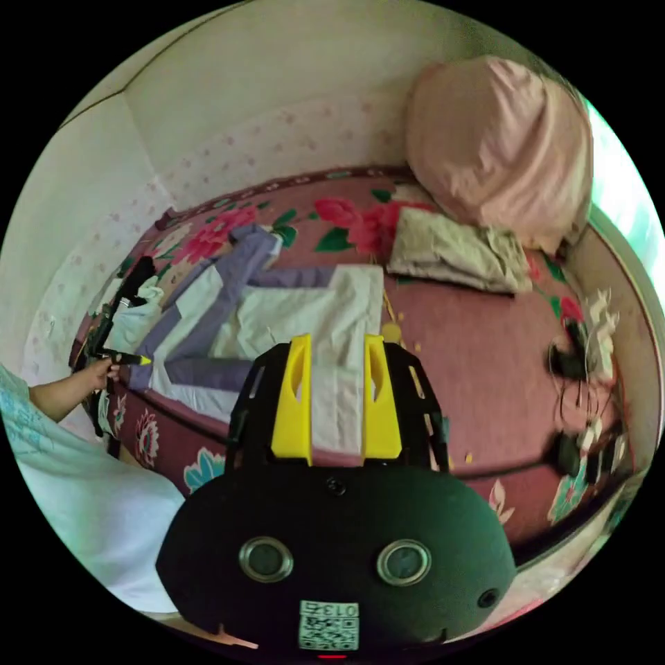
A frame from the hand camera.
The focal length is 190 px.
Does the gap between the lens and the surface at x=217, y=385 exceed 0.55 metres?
nope
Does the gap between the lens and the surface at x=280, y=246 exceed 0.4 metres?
yep
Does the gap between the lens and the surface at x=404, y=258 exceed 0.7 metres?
nope
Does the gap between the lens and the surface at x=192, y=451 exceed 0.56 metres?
nope
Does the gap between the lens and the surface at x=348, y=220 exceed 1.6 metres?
nope
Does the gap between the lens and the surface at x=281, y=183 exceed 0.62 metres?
yep
